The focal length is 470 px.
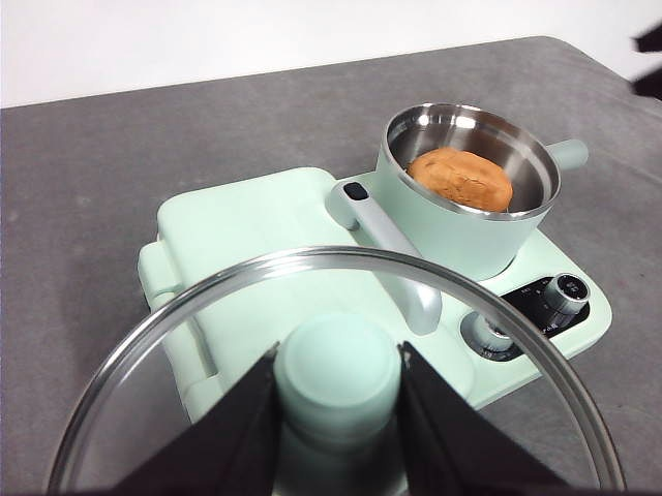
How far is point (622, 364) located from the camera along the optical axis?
458 mm

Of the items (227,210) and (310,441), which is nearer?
(310,441)

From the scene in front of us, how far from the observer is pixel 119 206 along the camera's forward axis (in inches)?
19.53

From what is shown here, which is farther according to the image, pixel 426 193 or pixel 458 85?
pixel 458 85

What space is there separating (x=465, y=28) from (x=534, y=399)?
707 mm

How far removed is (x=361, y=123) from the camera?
26.37 inches

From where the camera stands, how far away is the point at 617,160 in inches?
27.76

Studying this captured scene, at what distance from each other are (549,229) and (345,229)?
309 mm

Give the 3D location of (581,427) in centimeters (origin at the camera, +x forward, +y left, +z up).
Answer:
(14.1, -7.2, -5.3)

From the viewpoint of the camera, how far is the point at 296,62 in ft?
2.434

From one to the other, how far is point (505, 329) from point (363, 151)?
48.5 cm

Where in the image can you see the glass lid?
(208,310)

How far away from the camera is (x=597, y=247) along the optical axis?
568 mm

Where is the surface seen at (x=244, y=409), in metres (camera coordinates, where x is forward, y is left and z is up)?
(0.089, 0.018, -0.031)

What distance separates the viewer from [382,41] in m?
0.796

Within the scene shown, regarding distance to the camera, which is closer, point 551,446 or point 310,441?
point 310,441

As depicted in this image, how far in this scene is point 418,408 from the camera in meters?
0.092

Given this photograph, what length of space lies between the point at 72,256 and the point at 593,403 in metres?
0.447
